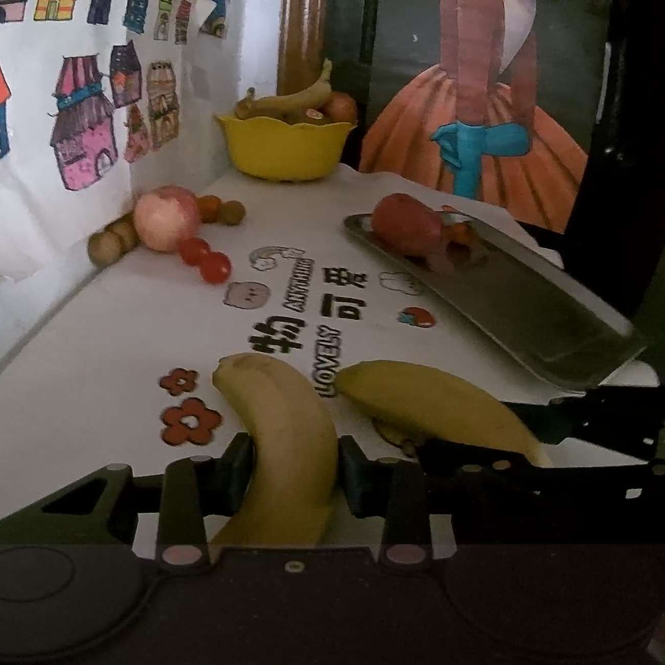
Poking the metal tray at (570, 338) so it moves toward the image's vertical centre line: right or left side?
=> right
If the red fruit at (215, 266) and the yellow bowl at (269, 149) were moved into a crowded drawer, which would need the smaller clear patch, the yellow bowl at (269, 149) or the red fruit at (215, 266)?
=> the red fruit
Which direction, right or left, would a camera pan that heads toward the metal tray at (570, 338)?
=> right
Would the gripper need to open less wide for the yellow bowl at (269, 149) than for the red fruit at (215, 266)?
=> no
